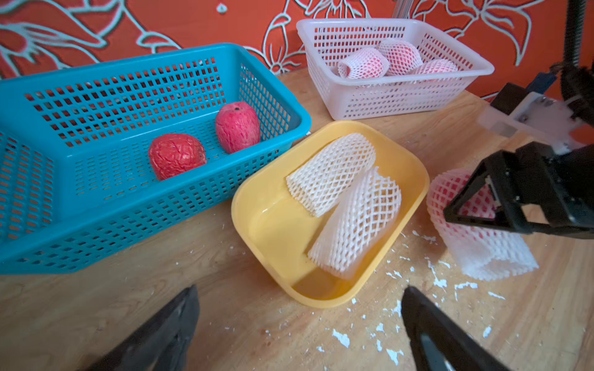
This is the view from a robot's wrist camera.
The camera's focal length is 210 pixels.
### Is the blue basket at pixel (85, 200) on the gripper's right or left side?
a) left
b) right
a)

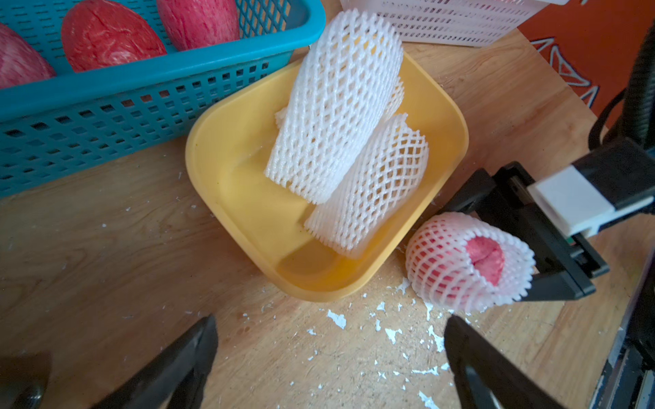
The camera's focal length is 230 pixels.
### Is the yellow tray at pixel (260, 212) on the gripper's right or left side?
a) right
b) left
b)

